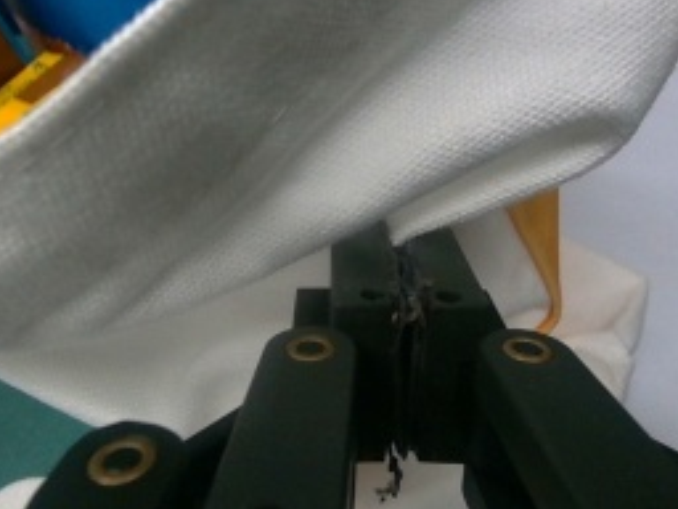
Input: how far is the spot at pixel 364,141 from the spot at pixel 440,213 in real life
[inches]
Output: 0.8 inches
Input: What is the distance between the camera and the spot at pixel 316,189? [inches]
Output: 3.7 inches
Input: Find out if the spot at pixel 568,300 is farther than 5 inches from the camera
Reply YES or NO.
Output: YES
